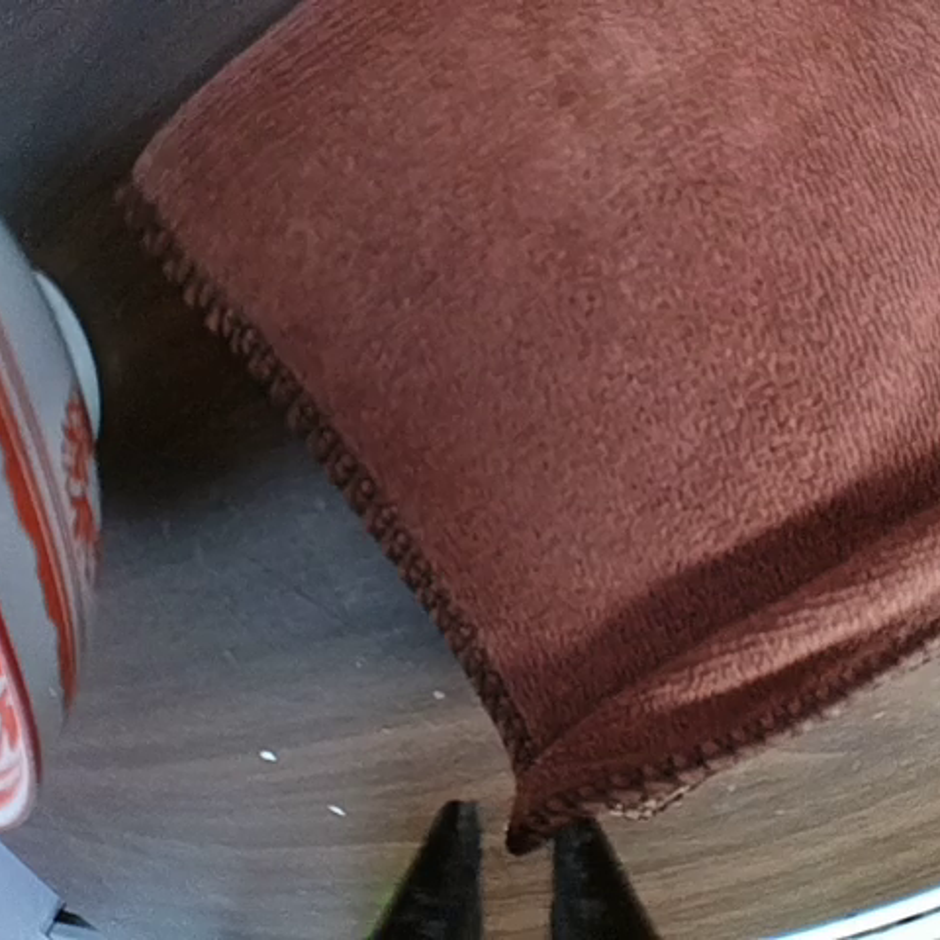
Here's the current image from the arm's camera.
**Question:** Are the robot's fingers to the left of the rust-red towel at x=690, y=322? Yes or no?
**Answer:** Yes.

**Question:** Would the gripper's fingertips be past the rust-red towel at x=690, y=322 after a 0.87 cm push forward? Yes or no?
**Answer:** No.

